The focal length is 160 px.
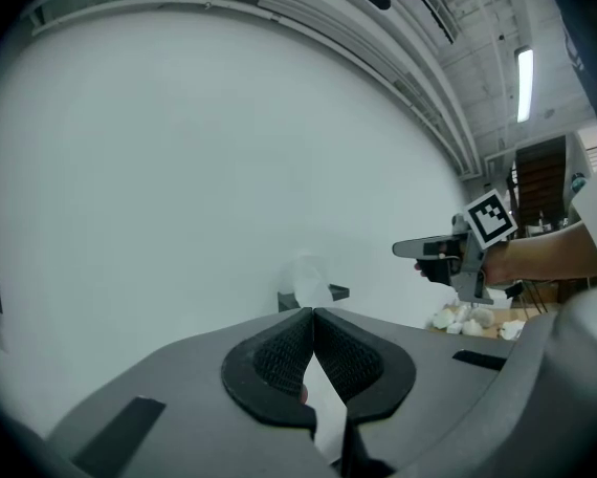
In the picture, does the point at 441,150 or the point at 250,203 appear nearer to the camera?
the point at 250,203

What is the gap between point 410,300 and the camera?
2.162 ft

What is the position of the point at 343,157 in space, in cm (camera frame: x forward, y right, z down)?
(55.7, 17.2, -31.7)

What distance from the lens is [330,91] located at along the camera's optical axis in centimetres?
60.1

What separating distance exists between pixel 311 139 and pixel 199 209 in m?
0.43

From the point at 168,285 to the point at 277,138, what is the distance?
1.580 feet

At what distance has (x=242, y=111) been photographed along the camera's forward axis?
38.8 cm

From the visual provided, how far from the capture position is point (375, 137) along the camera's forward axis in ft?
2.30

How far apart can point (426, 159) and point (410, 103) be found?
58.0cm

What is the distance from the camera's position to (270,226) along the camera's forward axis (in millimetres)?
398

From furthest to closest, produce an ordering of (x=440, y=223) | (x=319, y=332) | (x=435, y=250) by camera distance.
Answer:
(x=440, y=223), (x=435, y=250), (x=319, y=332)

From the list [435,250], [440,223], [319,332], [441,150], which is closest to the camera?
[319,332]

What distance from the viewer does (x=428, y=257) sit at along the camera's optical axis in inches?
8.00

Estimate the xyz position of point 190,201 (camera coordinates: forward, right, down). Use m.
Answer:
(0.314, -0.245, -0.081)

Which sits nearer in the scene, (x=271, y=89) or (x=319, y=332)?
(x=319, y=332)

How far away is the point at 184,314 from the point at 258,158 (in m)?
0.42

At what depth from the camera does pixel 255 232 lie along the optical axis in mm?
378

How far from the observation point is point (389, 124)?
832mm

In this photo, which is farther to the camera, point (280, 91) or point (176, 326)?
point (280, 91)

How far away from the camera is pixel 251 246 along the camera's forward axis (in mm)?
371

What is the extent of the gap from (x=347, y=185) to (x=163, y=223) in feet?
1.85

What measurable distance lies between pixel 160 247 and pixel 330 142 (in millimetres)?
626

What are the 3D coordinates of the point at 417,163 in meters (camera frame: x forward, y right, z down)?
(0.938, 0.896, -0.571)
